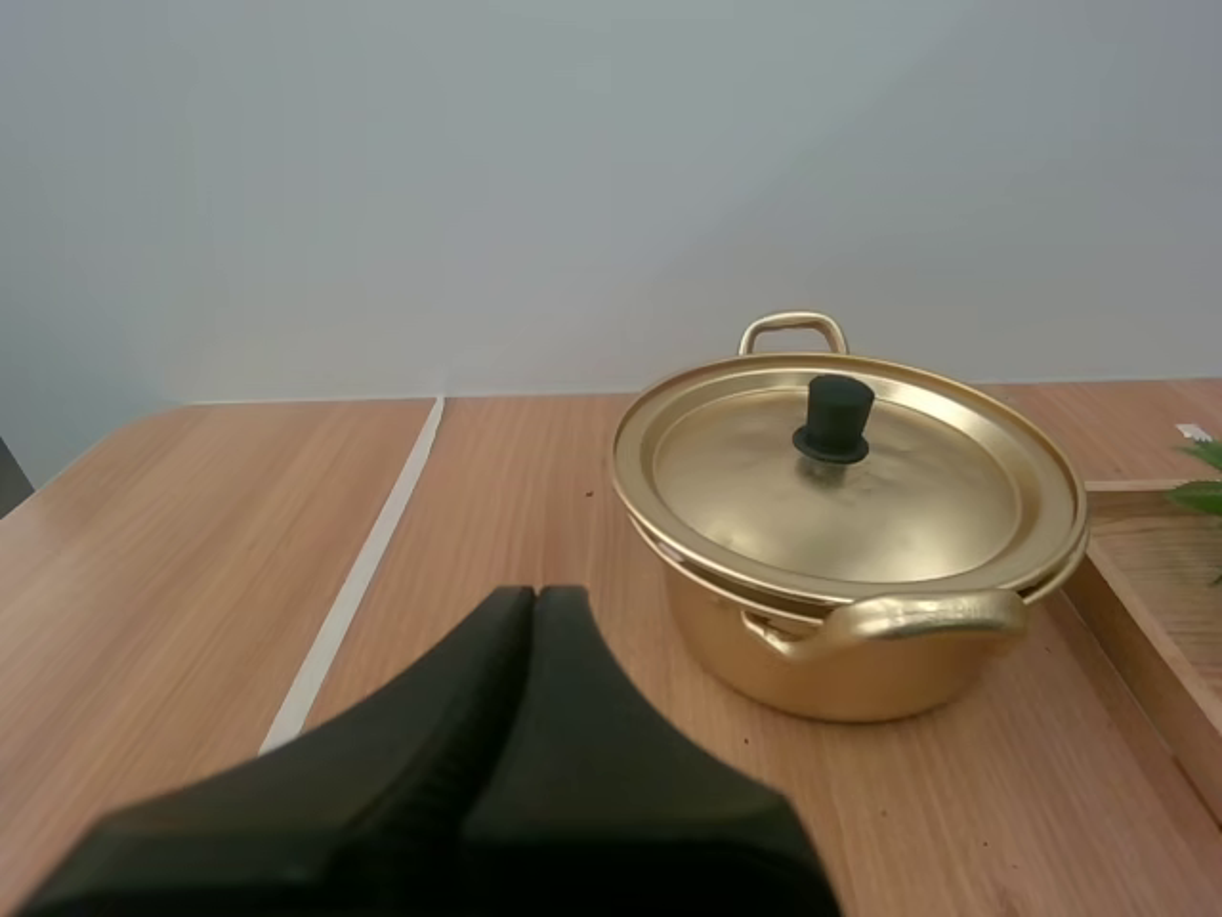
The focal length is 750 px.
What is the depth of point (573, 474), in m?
0.420
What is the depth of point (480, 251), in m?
0.454
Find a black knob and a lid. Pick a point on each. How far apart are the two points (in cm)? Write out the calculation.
Black knob: pixel (837, 405), depth ≈ 26.4 cm
Lid: pixel (804, 476), depth ≈ 26.8 cm
Gap in the image plane ≈ 2.7 cm
Depth gap = 26.8 − 26.4 = 0.4 cm
Straight-line distance = √(gap in the image plane² + depth gap²) = √(2.7² + 0.4²) = 2.7 cm
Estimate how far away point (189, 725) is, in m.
0.280
